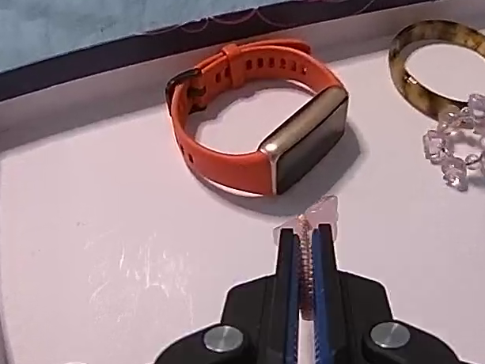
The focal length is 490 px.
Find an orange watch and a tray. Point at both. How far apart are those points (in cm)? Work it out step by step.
Orange watch: at (302, 140), depth ≈ 16.2 cm
Tray: at (82, 248), depth ≈ 15.2 cm
Gap in the image plane ≈ 8.4 cm
Depth gap = 16.2 - 15.2 = 1.0 cm
Distance = sqrt(gap in the image plane^2 + depth gap^2) = sqrt(8.4^2 + 1.0^2) = 8.5 cm
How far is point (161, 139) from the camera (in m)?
0.185
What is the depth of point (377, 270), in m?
0.156
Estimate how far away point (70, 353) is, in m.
0.127
